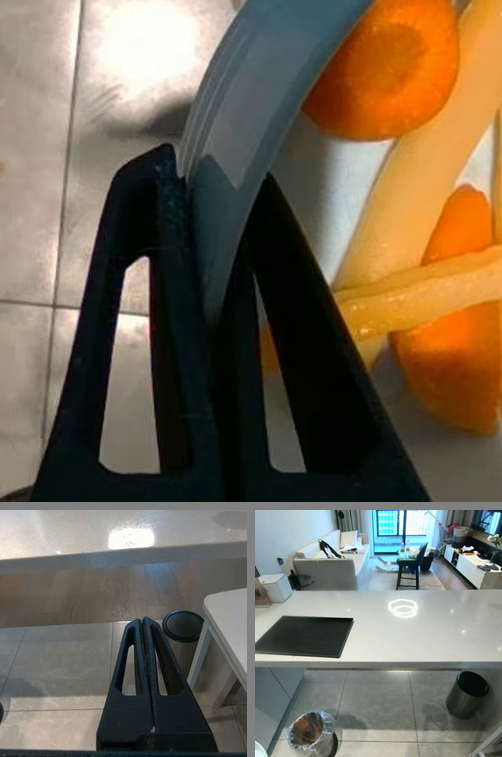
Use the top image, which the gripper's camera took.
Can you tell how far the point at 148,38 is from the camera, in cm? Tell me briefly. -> The estimated depth of the point at 148,38 from the camera is 101.8 cm.
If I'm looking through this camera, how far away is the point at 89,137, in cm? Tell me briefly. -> Seen from the camera, the point at 89,137 lies at a depth of 102.8 cm.
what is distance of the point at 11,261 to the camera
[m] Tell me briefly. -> Measured from the camera, the point at 11,261 is 1.039 m away.
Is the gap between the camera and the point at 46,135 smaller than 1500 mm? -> Yes
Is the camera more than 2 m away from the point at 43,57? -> No
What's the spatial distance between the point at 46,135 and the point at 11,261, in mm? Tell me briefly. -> The distance of the point at 46,135 from the point at 11,261 is about 147 mm.
